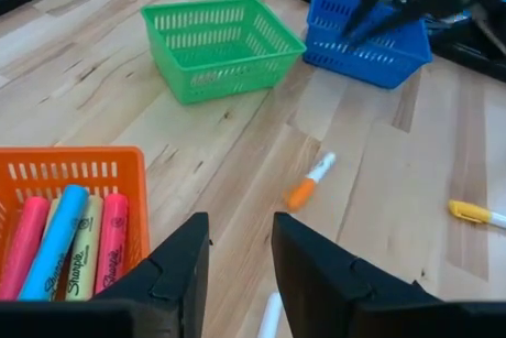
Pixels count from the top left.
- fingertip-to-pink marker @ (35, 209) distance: 8 inches.
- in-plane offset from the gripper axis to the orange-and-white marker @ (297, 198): 3 inches to the right, then 3 inches down.
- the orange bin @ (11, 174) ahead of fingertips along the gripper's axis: 5 inches.
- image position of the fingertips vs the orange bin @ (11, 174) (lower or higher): Lower.
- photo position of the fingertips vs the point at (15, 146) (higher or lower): Lower.
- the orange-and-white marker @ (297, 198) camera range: 13 inches.
